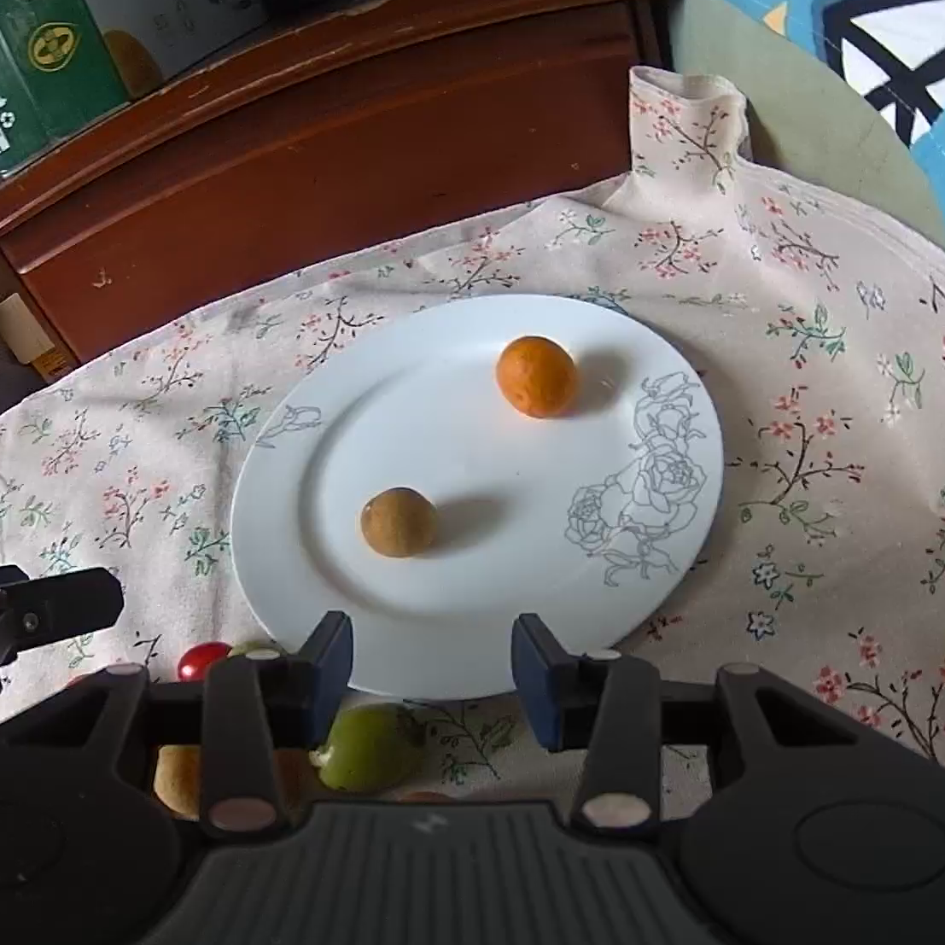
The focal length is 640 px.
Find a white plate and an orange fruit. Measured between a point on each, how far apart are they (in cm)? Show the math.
White plate: at (352, 451), depth ≈ 28.6 cm
Orange fruit: at (536, 376), depth ≈ 25.4 cm
Difference in the image plane ≈ 8.3 cm
Depth difference = 28.6 - 25.4 = 3.2 cm
Distance = sqrt(difference in the image plane^2 + depth difference^2) = sqrt(8.3^2 + 3.2^2) = 8.9 cm
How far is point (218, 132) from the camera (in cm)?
31.1
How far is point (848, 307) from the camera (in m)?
0.222
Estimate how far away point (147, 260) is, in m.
0.369
